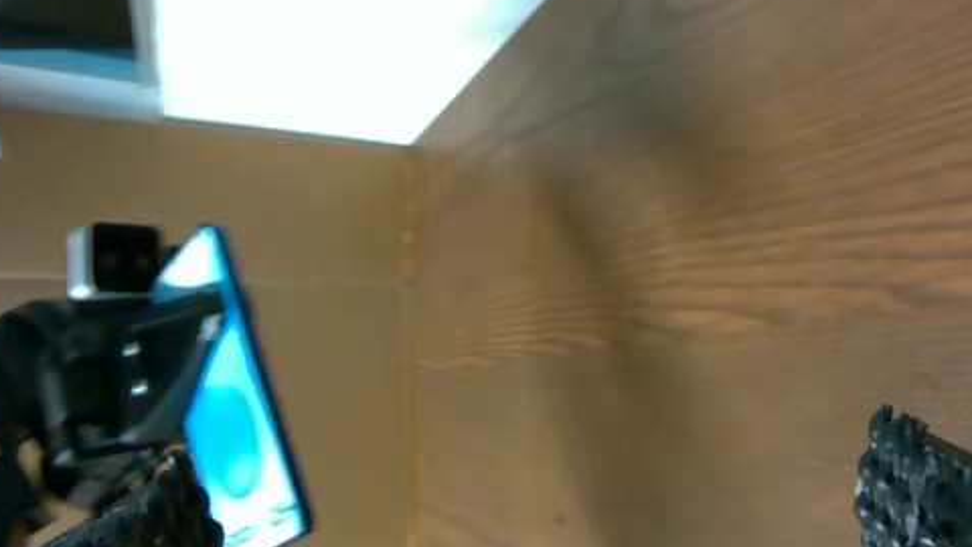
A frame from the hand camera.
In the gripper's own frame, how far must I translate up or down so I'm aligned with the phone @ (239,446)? down 14 cm
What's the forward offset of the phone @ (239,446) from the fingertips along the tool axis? 17 cm
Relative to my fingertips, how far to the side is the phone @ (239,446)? left 13 cm
